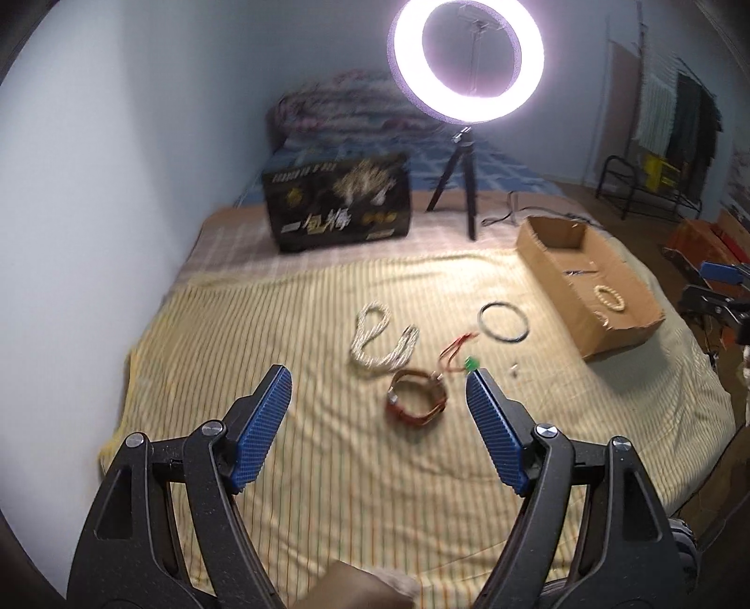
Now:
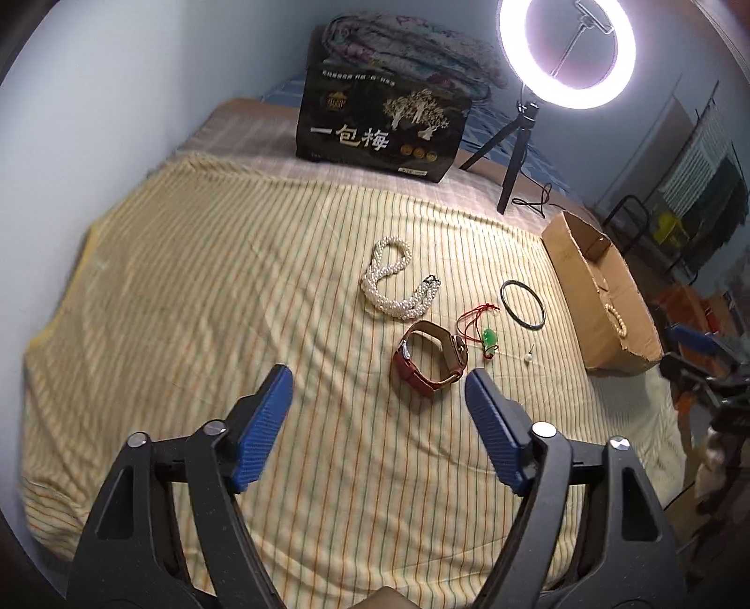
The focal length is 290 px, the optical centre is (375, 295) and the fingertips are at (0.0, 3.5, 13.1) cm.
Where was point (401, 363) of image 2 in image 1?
[393, 406]
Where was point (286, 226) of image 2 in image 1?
[282, 320]
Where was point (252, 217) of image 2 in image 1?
[255, 319]
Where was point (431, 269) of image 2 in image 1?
[410, 320]
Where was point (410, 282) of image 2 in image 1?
[392, 338]
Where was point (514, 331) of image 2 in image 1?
[497, 350]
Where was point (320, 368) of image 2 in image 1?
[329, 425]
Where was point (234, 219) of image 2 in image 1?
[241, 325]
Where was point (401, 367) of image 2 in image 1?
[394, 410]
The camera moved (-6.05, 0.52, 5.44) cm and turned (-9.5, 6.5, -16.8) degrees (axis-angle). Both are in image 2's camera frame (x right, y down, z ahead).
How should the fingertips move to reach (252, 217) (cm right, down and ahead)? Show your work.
Match in image 1: (255, 319)
Lens distortion: small
Corrected for the turn = (255, 319) rotated by (9.5, -6.5, 16.8) degrees = (219, 228)
Parallax in x = 219 - 252 = -33 px
Pixels from centre = 219 - 375 = -156 px
Depth = (focal length * move right - pixels from centre * move ahead) / parallax = (290 * (-6.05) - (-156) * 5.44) / (-33) = (-1754.5 - (-848.64)) / (-33) = -905.86 / (-33) = 27.5 cm
Right of the camera: about -12.8 cm
Down from the camera: about -8.3 cm
From the fingertips = (right, down, depth) - fingertips = (-12.8, -8.3, 27.5) - (0.0, 3.5, 13.1) = (-12.8, -11.8, 14.4) cm
Between the fingers? no
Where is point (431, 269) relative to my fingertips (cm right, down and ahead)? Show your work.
Match in image 1: (410, 320)
Lens distortion: small
Corrected for the turn = (410, 320) rotated by (9.5, -6.5, 16.8) degrees = (376, 277)
Parallax in x = 376 - 431 = -55 px
Pixels from centre = 376 - 375 = 1 px
Depth = (focal length * move right - pixels from centre * move ahead) / parallax = (290 * (-6.05) - 1 * 5.44) / (-55) = (-1754.5 - 5.44) / (-55) = -1759.94 / (-55) = 32.0 cm
Right of the camera: about 6.3 cm
Down from the camera: about -3.0 cm
From the fingertips = (right, down, depth) - fingertips = (6.3, -3.0, 32.0) - (0.0, 3.5, 13.1) = (6.3, -6.5, 18.9) cm
Between the fingers? no
